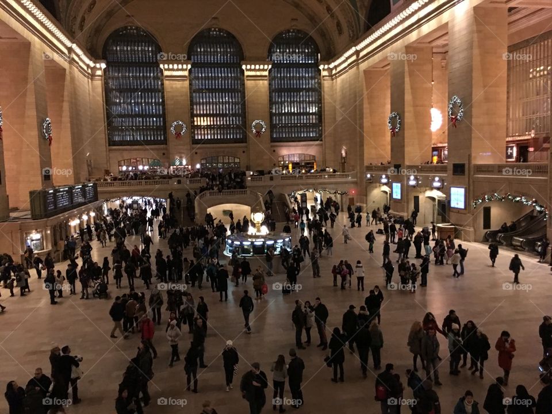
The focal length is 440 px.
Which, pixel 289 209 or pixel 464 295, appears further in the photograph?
pixel 289 209

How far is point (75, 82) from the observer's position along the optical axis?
33031 millimetres

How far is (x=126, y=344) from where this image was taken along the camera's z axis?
400 inches

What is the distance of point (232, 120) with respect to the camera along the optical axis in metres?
43.1

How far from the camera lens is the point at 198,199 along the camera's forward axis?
29.0 metres

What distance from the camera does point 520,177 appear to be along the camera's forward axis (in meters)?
18.5

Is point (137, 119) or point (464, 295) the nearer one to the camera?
point (464, 295)

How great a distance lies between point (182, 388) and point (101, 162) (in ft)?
116

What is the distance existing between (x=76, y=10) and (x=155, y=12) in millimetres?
9095

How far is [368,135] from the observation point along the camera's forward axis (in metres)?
35.1

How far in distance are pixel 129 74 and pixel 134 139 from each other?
235 inches

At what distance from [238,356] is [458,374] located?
431cm

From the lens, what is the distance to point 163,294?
14.2 m

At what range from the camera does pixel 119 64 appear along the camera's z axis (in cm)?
4025

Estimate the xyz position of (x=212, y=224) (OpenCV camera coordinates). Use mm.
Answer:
(-3635, 1003, 25016)

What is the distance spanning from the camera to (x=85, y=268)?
14109 mm

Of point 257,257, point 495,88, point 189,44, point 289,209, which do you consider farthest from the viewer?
point 189,44

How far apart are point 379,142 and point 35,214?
2557 cm

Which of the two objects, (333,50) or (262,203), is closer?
(262,203)

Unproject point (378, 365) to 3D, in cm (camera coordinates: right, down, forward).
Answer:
(199, 309, 854)

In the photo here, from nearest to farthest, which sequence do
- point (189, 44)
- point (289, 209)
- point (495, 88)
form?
point (495, 88), point (289, 209), point (189, 44)

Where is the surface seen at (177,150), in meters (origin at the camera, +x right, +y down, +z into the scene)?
(-9.28, -5.36, 41.41)

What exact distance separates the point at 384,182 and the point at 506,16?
1338 centimetres
